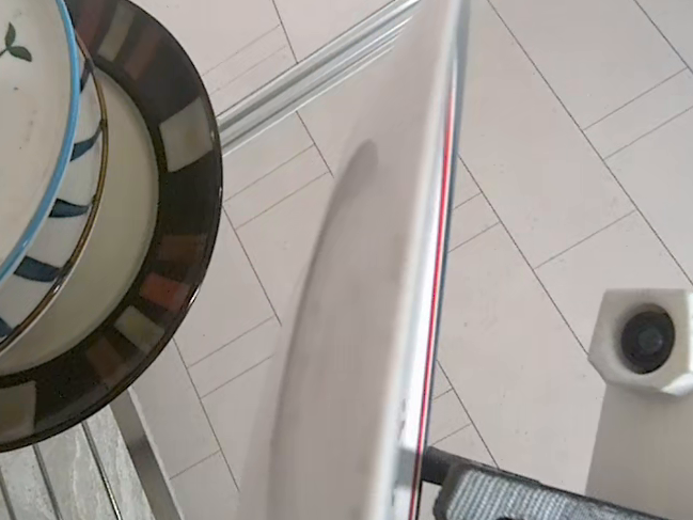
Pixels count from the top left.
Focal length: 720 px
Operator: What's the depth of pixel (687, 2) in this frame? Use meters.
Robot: Close to 0.869 m.
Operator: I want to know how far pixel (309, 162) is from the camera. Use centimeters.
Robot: Pixel (309, 162) sits about 86.8 cm away.
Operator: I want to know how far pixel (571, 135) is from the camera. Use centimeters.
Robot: It's about 84.7 cm away.
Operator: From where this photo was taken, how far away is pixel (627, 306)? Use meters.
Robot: Close to 0.269 m.
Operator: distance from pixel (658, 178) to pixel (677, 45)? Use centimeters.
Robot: Around 14.6 cm, point to point.
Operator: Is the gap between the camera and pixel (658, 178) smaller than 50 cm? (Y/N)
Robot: N.
